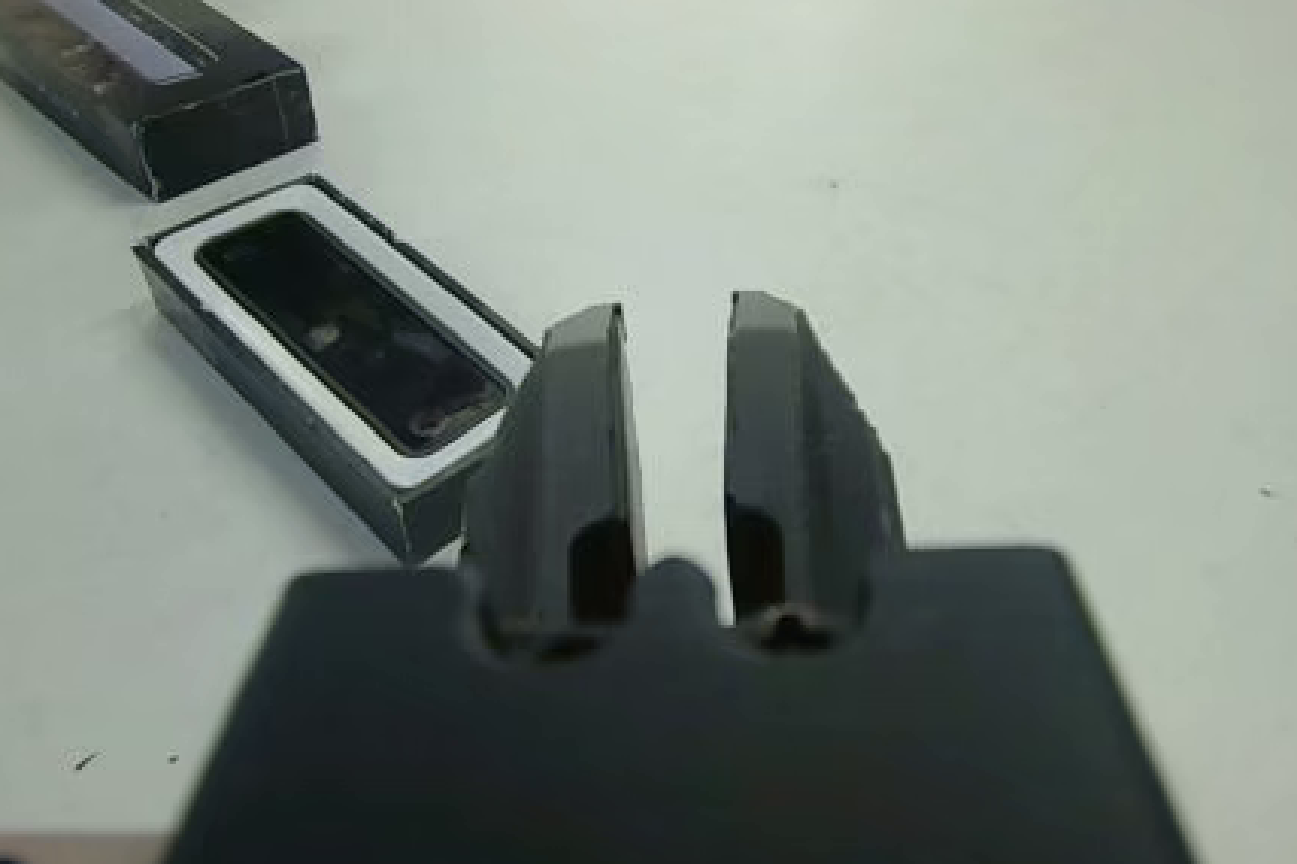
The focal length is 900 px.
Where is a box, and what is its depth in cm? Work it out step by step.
Pixel: (298, 377)
Edge pixels: (268, 418), (429, 262)
Size in pixels = √((429 − 268)² + (418 − 262)²) = 224 px
True size ≈ 5.1 cm
Distance from the camera = focal length × true size ÷ size in pixels = 900 × 5.1 ÷ 224 = 20.5 cm
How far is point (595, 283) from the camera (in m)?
0.257
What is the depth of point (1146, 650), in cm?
19.4
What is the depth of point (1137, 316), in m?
0.274
